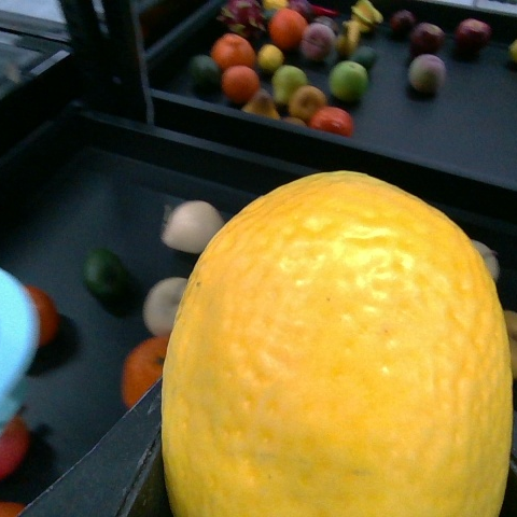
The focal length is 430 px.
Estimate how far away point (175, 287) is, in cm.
54.7
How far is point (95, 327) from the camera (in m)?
0.583
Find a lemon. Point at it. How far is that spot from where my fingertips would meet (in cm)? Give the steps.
Where the fingertips would meet: at (306, 359), depth ≈ 10.0 cm
Lemon: at (338, 377), depth ≈ 5.8 cm
Ahead = object depth - fingertip depth = 5.8 - 10.0 = -4.2 cm
Right of the fingertips ≈ 0.1 cm
Down from the fingertips ≈ -0.7 cm
Total distance = √(ahead² + right² + down²) = √((-4.2)² + 0.1² + (-0.7)²) = 4.3 cm
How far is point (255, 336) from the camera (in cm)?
6.1
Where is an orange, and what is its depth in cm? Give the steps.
Location: (240, 83)
Opposite edges: (226, 95), (252, 70)
Apparent size = √((252 - 226)² + (95 - 70)²) = 36 px
Real size ≈ 8.0 cm
Distance = focal length × real size / apparent size = 430 × 8.0 / 36 = 95.6 cm
